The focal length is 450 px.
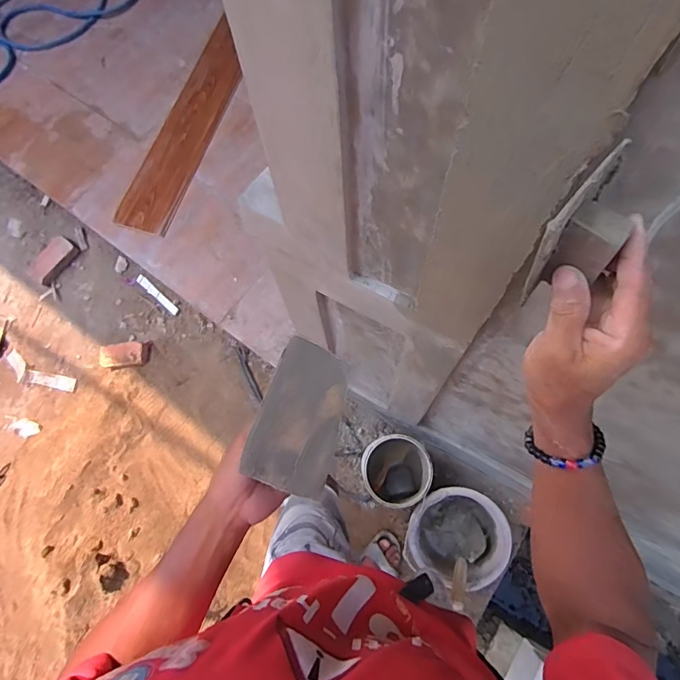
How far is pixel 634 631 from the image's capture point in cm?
35.4

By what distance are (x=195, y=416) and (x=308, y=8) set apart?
4.069ft

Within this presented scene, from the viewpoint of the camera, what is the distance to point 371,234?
1.794ft

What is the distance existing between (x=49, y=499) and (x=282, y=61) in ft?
4.29

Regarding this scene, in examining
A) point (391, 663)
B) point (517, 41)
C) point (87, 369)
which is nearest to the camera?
point (517, 41)

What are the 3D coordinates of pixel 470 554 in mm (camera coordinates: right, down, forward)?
(340, 558, 1160)

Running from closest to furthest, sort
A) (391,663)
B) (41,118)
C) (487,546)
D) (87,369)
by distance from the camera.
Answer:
(391,663) → (487,546) → (87,369) → (41,118)

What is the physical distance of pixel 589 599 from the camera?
1.205 feet

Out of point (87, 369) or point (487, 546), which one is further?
point (87, 369)

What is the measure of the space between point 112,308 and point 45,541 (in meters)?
0.74

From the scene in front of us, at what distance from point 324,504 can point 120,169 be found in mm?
1464

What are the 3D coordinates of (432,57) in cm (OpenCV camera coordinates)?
(6.4, -19.6, 30.9)

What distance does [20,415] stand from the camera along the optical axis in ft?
4.87

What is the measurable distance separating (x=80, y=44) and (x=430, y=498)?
2.14 metres

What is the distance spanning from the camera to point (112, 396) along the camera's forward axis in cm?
138.4

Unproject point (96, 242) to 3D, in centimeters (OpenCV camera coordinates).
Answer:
(-85.5, -34.4, 156.9)

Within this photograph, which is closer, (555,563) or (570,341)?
(570,341)

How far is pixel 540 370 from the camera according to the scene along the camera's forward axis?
0.31m

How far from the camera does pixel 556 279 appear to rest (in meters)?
0.30

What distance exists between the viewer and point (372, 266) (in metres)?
0.61

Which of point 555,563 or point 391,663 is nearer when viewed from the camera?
point 391,663

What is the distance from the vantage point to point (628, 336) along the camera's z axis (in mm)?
281

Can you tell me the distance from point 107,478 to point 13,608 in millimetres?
407
